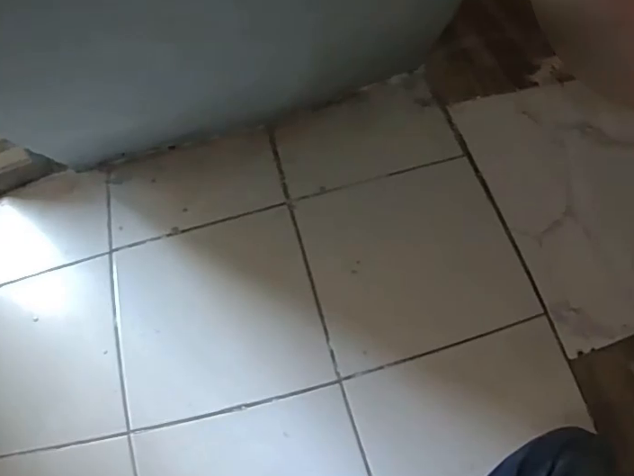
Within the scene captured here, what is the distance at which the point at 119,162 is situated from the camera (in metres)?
0.951

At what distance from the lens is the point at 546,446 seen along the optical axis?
0.456 metres

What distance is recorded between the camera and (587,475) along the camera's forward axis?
424 mm

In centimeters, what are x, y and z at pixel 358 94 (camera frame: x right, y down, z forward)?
(7.6, -26.8, 100.6)

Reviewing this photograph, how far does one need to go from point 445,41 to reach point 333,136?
0.315 meters

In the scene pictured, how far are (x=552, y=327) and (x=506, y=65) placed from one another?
529 millimetres

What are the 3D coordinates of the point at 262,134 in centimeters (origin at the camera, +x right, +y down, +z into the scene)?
(-9.5, -17.8, 94.1)

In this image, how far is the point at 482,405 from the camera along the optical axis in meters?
0.668

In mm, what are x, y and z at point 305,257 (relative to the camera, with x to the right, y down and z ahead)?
(-17, 29, 820)

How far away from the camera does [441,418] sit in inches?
26.35

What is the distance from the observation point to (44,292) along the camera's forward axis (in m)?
0.846

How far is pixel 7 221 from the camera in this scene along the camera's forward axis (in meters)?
0.935

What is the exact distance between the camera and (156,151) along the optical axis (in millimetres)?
953

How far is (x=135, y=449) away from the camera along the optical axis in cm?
68.8
